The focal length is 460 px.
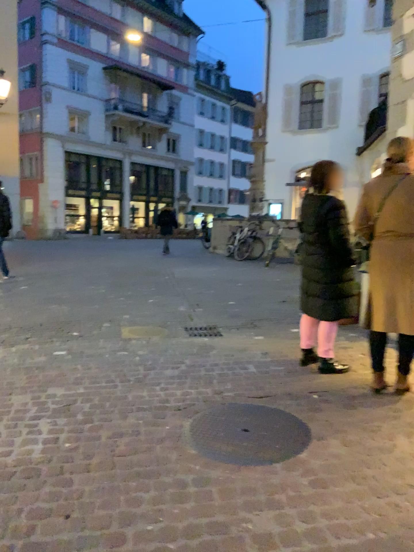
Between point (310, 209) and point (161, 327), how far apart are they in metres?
2.15

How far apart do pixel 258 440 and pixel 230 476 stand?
1.29 feet

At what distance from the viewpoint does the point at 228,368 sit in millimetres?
3670

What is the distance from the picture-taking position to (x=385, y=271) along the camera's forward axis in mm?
2971

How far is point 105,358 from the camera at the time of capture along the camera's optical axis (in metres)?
3.89

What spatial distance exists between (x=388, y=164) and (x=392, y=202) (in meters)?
0.30

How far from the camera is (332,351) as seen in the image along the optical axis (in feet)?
12.7

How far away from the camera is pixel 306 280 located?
355 cm

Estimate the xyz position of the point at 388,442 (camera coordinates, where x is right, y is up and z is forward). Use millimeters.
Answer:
(973, -920, 2455)

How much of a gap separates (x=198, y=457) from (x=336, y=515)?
29.4 inches

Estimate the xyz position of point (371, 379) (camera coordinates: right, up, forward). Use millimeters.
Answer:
(1202, -799, 3350)

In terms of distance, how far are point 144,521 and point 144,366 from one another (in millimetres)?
1872

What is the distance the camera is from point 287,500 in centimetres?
198

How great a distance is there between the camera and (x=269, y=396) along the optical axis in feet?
10.2

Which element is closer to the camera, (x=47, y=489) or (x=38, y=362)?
(x=47, y=489)

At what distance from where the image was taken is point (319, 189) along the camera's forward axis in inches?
134

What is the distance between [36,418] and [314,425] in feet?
5.44

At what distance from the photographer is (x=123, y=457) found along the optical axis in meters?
2.34

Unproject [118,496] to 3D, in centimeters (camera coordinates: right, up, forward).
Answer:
(-39, -99, 202)
